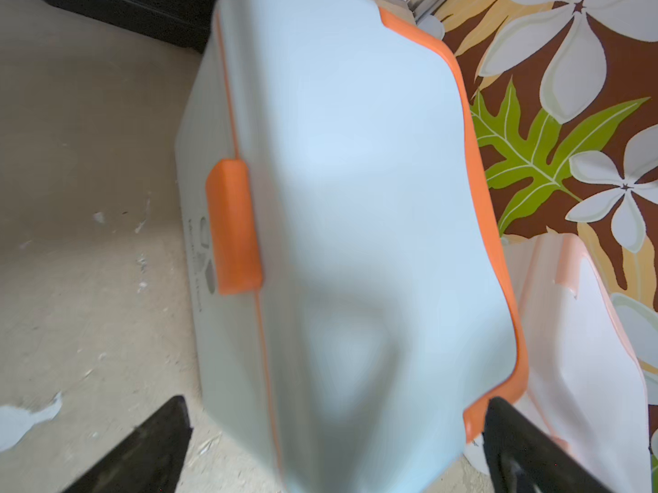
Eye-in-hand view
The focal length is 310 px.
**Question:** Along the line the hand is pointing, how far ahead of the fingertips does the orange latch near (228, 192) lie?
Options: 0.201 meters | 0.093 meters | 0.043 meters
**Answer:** 0.043 meters

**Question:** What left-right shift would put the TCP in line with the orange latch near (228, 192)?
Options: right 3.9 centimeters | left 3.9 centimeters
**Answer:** left 3.9 centimeters

